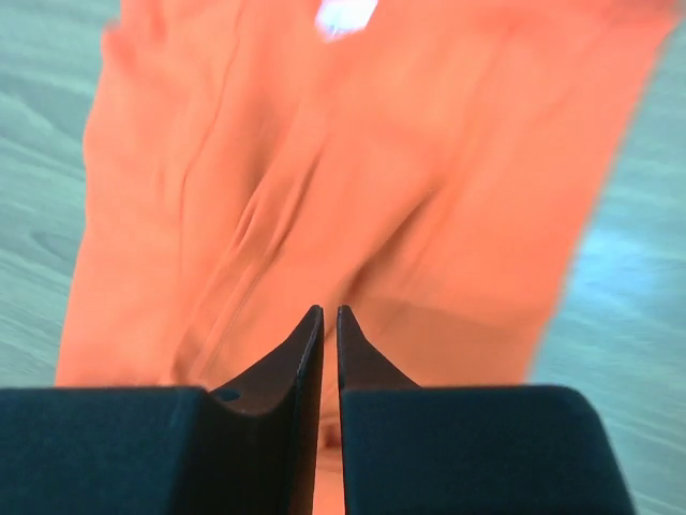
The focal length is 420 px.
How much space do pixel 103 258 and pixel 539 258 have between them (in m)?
0.21

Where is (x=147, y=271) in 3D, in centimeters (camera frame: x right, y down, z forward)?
(-10.0, 0.6, 21.1)

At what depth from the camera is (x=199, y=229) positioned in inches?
7.92

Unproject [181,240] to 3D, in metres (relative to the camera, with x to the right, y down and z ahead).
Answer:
(-0.080, -0.009, 0.205)

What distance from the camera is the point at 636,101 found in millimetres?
161

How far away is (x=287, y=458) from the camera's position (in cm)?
7.1

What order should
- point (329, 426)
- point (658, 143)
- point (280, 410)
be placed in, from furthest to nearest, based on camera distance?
point (329, 426)
point (658, 143)
point (280, 410)

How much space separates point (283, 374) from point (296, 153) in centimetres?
12.4

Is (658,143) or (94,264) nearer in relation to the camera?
(658,143)

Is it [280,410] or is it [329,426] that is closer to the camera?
[280,410]

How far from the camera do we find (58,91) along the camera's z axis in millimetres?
216

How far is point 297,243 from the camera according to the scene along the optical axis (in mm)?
191

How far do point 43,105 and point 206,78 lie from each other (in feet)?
0.32

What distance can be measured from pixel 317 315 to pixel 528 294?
9.3 cm

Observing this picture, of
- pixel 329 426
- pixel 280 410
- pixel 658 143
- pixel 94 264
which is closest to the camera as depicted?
pixel 280 410

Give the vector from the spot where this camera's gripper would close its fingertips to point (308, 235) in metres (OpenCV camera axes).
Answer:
(-0.011, -0.031, 0.040)

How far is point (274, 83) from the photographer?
18.8 cm

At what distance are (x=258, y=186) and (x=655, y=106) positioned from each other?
6.48 inches

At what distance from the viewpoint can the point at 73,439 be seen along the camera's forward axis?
32mm

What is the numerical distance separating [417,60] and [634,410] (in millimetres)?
170

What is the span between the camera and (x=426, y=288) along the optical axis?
18.2 centimetres

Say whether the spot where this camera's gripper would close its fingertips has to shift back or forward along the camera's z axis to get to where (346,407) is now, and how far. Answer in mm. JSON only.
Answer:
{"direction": "back", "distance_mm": 110}

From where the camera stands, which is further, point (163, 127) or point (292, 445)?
point (163, 127)

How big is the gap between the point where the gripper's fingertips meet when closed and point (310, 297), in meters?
0.04

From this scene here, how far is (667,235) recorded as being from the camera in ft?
0.54

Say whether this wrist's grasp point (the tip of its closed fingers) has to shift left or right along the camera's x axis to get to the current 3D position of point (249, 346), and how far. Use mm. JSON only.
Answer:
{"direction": "left", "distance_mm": 40}

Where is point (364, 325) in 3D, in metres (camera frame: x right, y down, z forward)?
(0.008, 0.029, 0.189)
